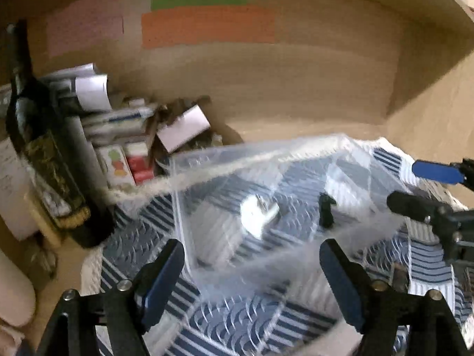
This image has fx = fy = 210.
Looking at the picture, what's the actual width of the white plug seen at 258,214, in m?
0.040 meters.
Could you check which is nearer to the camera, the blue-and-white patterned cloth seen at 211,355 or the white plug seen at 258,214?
The blue-and-white patterned cloth.
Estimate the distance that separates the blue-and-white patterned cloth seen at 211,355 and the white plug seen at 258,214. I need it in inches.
6.1 inches.
